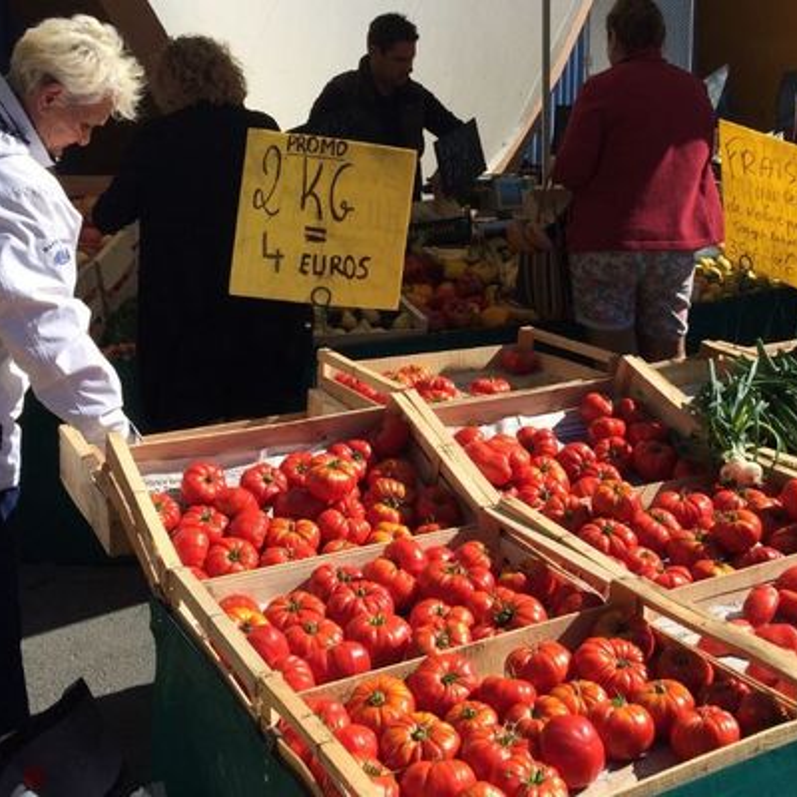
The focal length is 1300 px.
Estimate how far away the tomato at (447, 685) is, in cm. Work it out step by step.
Edges: (415, 700), (470, 662)
Real size ~ 12.0 cm
Size in the image = sqrt((470 - 415)**2 + (700 - 662)**2) = 67 px
Distance = focal length * real size / size in the image = 1300 * 12.0 / 67 = 232.8 cm
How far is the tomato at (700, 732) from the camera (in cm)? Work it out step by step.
Edges: (669, 745), (737, 720)
Real size ~ 12.0 cm
Size in the image = sqrt((737 - 669)**2 + (745 - 720)**2) = 72 px
Distance = focal length * real size / size in the image = 1300 * 12.0 / 72 = 216.7 cm
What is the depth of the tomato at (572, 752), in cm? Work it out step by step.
Edges: (548, 721), (598, 776)
Real size ~ 12.1 cm
Size in the image = sqrt((598 - 548)**2 + (776 - 721)**2) = 74 px
Distance = focal length * real size / size in the image = 1300 * 12.1 / 74 = 212.6 cm
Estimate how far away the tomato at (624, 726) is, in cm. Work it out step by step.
Edges: (619, 698), (619, 762)
Real size ~ 10.9 cm
Size in the image = 762 - 698 = 64 px
Distance = focal length * real size / size in the image = 1300 * 10.9 / 64 = 221.4 cm
